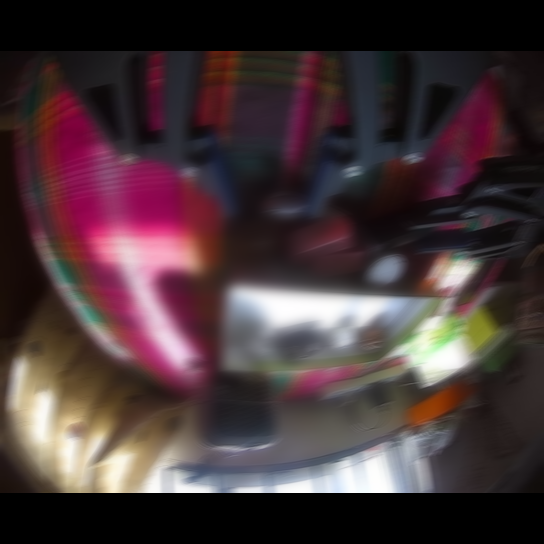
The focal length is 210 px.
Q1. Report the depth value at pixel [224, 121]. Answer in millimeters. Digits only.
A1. 98

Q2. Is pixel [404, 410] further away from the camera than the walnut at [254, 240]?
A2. Yes.

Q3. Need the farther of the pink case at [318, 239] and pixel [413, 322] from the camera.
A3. pixel [413, 322]

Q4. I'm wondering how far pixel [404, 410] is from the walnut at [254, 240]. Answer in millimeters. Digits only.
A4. 797

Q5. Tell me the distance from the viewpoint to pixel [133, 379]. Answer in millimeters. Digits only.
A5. 400

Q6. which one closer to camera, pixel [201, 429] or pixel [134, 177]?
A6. pixel [134, 177]

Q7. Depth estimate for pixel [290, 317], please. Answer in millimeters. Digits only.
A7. 217

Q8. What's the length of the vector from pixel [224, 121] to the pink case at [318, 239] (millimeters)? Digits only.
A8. 94

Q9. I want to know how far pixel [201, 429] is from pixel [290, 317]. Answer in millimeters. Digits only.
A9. 185

